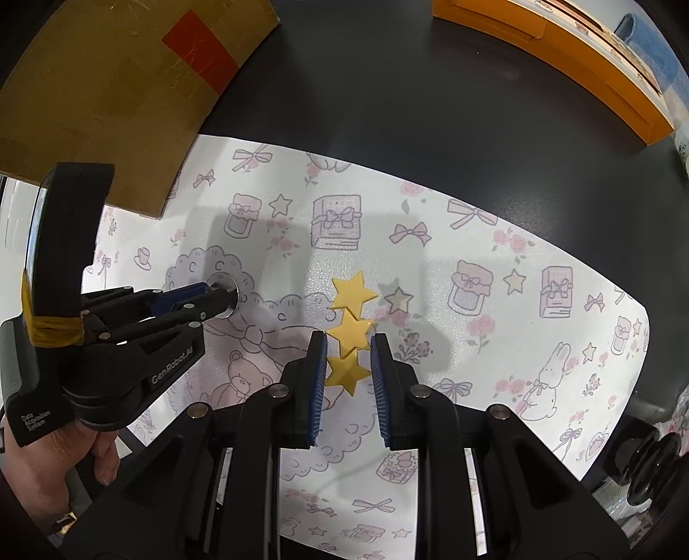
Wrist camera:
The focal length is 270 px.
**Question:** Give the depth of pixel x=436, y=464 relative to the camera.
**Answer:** ~5.0 cm

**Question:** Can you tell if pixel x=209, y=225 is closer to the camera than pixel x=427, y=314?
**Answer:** No

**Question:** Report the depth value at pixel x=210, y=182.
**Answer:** ~21.6 cm

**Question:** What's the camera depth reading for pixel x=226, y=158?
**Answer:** ~21.4 cm

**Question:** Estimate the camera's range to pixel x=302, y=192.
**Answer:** ~20.1 cm

